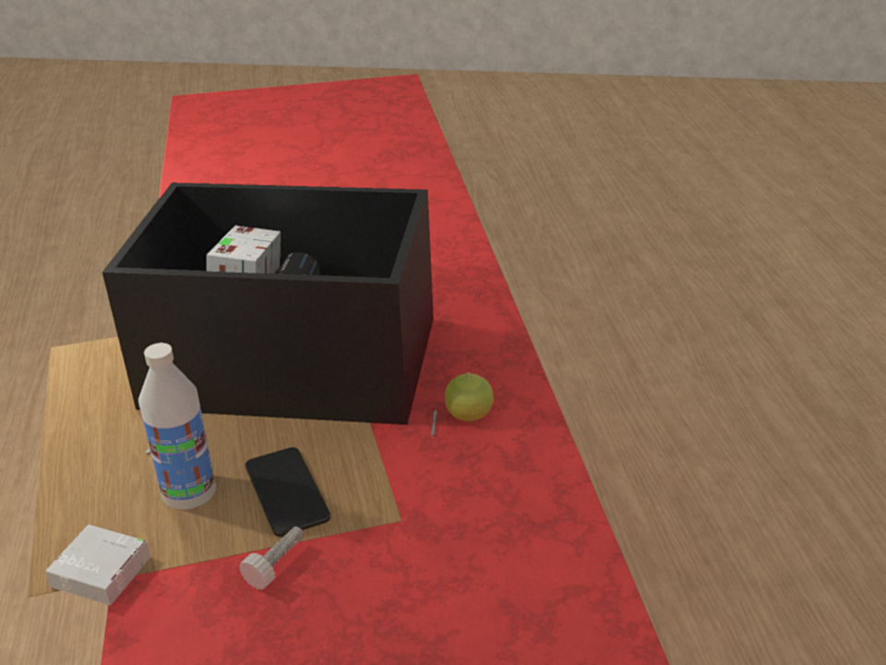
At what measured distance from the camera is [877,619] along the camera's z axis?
7.027ft

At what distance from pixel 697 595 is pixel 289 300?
1.291 meters

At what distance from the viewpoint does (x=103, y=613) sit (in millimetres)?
2219

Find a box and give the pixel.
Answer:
(98, 564)

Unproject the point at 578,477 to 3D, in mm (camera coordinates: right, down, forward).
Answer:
(168, 181, 1311)

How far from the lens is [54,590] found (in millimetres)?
1182

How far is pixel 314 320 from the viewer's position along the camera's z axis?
1332 millimetres

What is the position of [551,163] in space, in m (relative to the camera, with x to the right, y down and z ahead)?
(0.411, -0.638, 3.990)

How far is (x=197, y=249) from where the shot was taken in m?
1.591

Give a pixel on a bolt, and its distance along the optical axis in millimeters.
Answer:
(263, 565), 1158 millimeters

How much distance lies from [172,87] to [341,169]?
3009 millimetres

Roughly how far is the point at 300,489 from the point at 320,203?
1.444 ft

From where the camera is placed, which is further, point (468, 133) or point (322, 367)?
point (468, 133)

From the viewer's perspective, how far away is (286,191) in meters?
1.516

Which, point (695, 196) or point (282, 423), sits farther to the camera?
point (695, 196)

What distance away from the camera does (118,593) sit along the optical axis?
1.171 meters

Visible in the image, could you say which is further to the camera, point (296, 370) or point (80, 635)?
point (80, 635)

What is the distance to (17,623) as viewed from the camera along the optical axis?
86.74 inches

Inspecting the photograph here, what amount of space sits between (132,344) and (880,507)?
1779 mm
